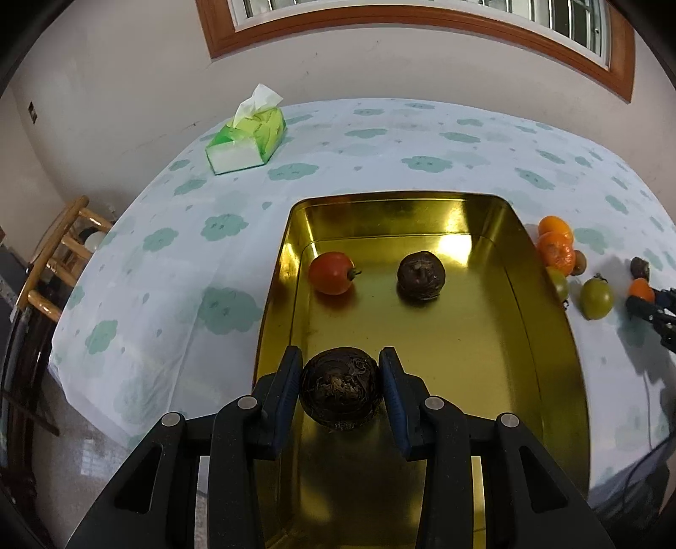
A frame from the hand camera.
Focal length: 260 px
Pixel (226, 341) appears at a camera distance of eighteen centimetres.
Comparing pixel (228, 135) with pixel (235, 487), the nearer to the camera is pixel (235, 487).
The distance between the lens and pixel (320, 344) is seventeen centimetres.
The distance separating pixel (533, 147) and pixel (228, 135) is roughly fifty-two centimetres.
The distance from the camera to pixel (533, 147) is thirty-three centimetres.
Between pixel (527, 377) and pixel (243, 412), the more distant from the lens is pixel (527, 377).
